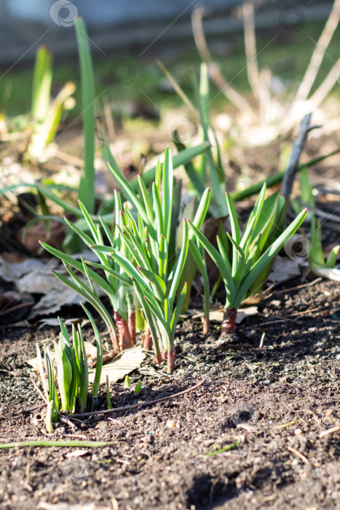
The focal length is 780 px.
Query: what is distance of the thin branch at pixel <135, 404> to the camera
[inches] No need to be exact. Answer in a sentence.
Result: In camera coordinates, the thin branch at pixel <135, 404> has a depth of 19 inches.
Query: How far into the scene is the young plant shoot at pixel <154, 256>, counting from the camera in inches? No need to be exact. Answer in a sentence.
Result: The young plant shoot at pixel <154, 256> is at a depth of 19 inches.
Query: Estimate the distance from the camera to the cluster of green shoots at pixel <161, 264>. [inches] No need to be exact. Answer in a sentence.
Result: The estimated depth of the cluster of green shoots at pixel <161, 264> from the camera is 19 inches.
Query: Would you say the green grass blade at pixel <87, 118> or the small green seedling at pixel <247, 251> is farther from the camera? Answer in a sentence.
Result: In terms of distance to the camera, between the green grass blade at pixel <87, 118> and the small green seedling at pixel <247, 251> the larger belongs to the green grass blade.
